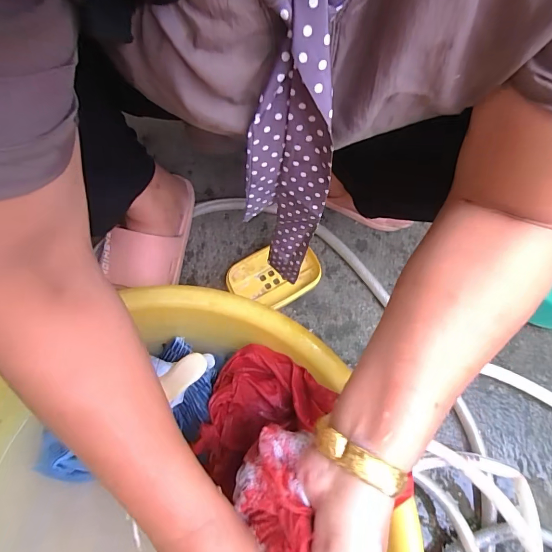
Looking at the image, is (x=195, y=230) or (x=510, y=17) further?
(x=195, y=230)

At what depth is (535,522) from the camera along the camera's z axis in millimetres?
467

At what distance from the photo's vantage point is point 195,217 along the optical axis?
0.59 metres

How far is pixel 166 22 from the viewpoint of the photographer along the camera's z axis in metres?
0.18

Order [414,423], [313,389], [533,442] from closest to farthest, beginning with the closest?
[414,423] < [313,389] < [533,442]

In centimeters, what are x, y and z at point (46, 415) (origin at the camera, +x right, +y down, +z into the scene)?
(-14.6, 8.9, 23.1)

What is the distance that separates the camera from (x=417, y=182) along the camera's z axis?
52.2cm

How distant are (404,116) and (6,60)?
225 mm

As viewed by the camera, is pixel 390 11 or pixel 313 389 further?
pixel 313 389

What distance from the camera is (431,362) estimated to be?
235mm

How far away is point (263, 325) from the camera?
1.320ft

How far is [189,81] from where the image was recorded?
8.27 inches

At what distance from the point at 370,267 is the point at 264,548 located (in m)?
0.45

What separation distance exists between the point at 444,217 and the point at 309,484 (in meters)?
0.21

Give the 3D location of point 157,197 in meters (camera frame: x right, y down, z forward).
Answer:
(-0.154, -0.102, 0.473)

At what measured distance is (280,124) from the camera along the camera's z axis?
0.23 m

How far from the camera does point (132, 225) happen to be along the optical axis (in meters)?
0.49

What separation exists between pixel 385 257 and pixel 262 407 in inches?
13.79

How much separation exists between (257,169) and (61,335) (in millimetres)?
174

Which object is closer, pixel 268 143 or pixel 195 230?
pixel 268 143

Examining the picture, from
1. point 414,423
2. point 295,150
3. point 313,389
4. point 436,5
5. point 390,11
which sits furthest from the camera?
point 313,389

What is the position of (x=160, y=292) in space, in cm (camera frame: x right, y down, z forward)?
(-12.4, 1.7, 38.9)

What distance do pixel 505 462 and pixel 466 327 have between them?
442 mm
